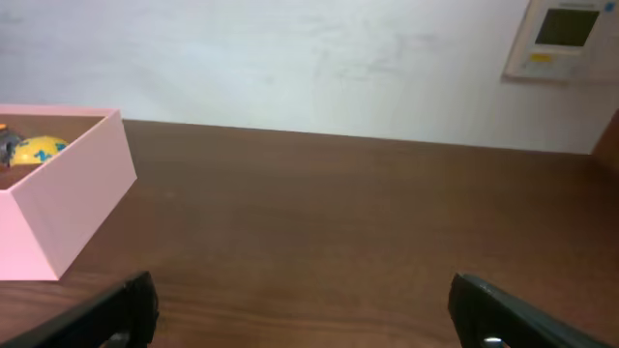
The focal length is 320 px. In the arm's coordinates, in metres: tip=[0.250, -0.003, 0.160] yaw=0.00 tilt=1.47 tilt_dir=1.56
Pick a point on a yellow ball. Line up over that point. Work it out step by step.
Yellow ball: at (37, 149)
Spot straight below the gripper: below the image
Offset right in the image ~ -0.312 m
Offset up in the image ~ 0.265 m
Image right, in the arm's axes = (cos(yaw), sin(yaw)) = (cos(0.00), sin(0.00)) = (1.000, 0.000)
Image up, in the arm's axes = (-sin(yaw), cos(yaw)) = (0.000, 1.000)
Move = offset right * image right + offset up * image up = -0.312 * (1.000, 0.000) + 0.265 * (0.000, 1.000) = (-0.312, 0.265) m
Target = tip + move = (0.250, -0.003) + (-0.312, 0.265) = (-0.062, 0.262) m
Length of the move = sqrt((-0.312)**2 + 0.265**2) = 0.409 m
Lined up already (within 0.02 m)? 0.409 >= 0.02, so no
